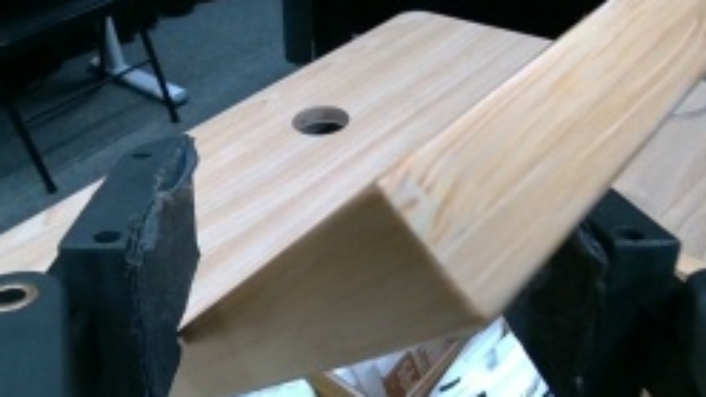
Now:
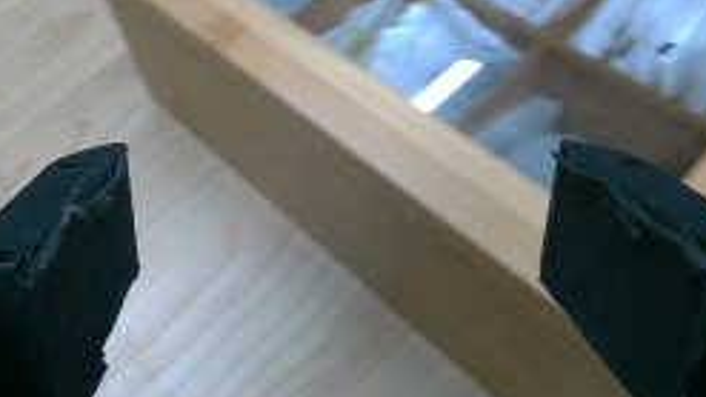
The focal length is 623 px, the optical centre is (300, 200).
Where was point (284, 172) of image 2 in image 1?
out of view
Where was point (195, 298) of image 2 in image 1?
out of view
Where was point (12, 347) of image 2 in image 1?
on the gripper
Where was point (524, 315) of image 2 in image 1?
out of view
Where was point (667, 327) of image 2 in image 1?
on the gripper
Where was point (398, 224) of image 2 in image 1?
out of view
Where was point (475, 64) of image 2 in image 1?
out of view
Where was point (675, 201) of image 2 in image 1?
on the gripper
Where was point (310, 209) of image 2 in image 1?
out of view
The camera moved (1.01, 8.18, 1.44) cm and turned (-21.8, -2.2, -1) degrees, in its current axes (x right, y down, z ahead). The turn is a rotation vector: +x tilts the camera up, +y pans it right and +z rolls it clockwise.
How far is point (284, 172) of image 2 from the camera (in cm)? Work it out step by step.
Same point in image 1: out of view, so can't triangulate
Depth by eye ≈ 22.5 cm
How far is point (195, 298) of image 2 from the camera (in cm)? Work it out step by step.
Same point in image 1: out of view, so can't triangulate
Depth by eye ≈ 24.4 cm
